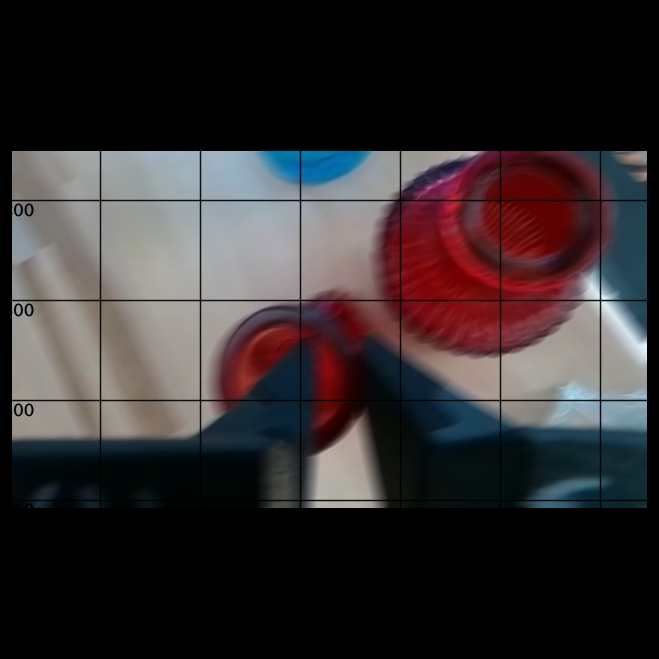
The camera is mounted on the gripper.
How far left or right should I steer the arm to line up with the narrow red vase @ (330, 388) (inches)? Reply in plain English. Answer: Maybe 0.1in to the left.
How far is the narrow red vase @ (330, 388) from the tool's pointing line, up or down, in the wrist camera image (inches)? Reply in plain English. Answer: It's 0.1in down.
